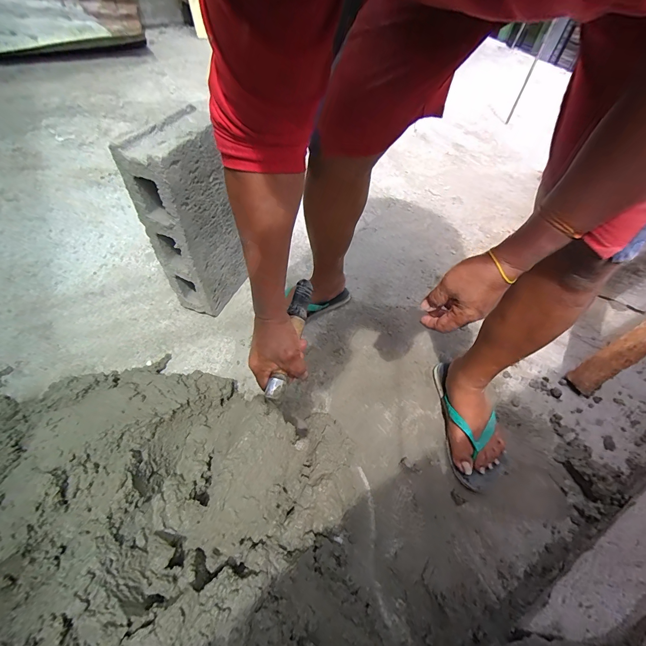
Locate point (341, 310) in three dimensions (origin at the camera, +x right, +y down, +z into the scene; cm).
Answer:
(4.8, -3.3, 85.3)

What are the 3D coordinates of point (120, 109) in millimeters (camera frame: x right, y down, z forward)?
(-870, -914, 1421)

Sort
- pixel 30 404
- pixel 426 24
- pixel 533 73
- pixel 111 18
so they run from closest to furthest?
pixel 426 24
pixel 30 404
pixel 533 73
pixel 111 18

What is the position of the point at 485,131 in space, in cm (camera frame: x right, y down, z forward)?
(78.1, -91.9, 159.4)

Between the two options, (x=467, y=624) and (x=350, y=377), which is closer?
(x=467, y=624)

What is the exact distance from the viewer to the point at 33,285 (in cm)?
83.8

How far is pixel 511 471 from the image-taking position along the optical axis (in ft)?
2.057

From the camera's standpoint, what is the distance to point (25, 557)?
0.459 meters

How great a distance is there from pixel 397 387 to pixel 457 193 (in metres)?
0.870

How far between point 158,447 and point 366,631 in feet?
1.353

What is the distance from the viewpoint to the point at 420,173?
1292mm

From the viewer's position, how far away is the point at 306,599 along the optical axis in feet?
1.518

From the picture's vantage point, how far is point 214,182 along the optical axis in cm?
62.9

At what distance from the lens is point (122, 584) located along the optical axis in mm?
419

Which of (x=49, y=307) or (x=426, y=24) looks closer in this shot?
(x=426, y=24)

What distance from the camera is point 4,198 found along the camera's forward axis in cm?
104.3

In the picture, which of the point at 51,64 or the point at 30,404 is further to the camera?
the point at 51,64

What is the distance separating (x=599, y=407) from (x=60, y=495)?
3.387 feet

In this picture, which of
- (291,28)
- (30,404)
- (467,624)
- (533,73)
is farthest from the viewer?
(533,73)

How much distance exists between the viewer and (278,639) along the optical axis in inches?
16.41

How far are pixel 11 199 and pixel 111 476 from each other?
107.2 centimetres

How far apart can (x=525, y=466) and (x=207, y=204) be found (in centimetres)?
80.1

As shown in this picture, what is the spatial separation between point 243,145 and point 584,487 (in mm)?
808
